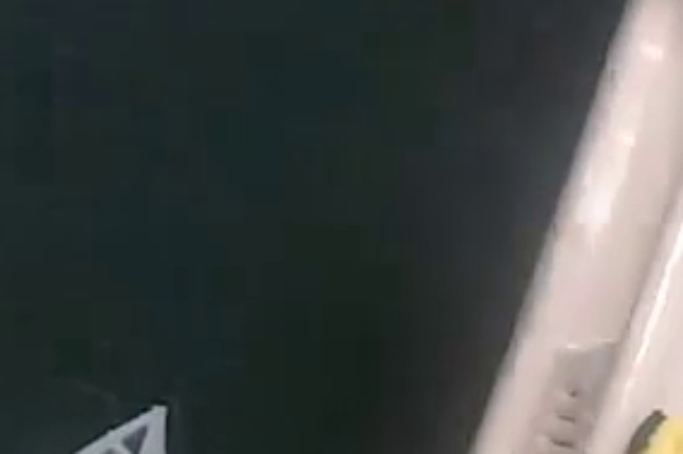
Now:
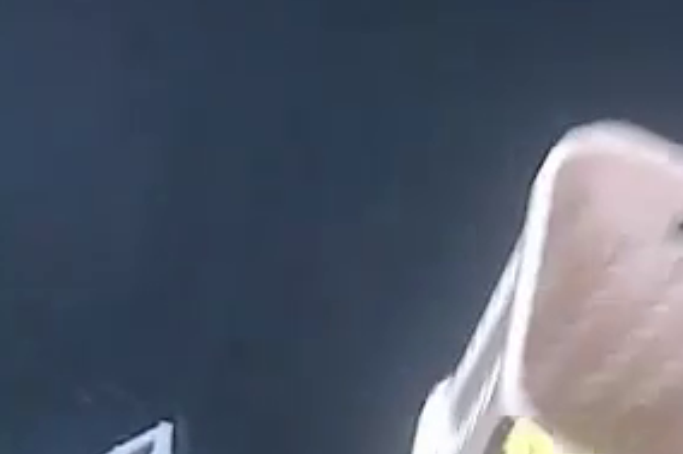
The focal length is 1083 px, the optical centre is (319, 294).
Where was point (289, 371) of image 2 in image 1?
[7, 287]
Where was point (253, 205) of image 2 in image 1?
out of view
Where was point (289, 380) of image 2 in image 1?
[5, 307]
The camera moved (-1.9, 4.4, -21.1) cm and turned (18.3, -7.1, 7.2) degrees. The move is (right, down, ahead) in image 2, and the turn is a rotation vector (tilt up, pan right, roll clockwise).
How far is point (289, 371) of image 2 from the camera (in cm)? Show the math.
In image 1: (7, 287)
Lens distortion: small
With the camera's turn undone = (7, 287) rotated by (-18.3, 7.1, -7.2) degrees = (160, 672)
Parallax in y = 672 - 371 = 301 px
Pixels from centre = 672 - 294 = 378 px
Depth = (focal length * move down - pixels from centre * move ahead) / parallax = (1083 * 4.4 - 378 * (-21.1)) / 301 = (4765.2 - (-7975.8)) / 301 = 12741 / 301 = 42.3 cm
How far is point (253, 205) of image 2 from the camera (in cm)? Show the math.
In image 1: out of view, so can't triangulate
Estimated depth ~ 46.1 cm
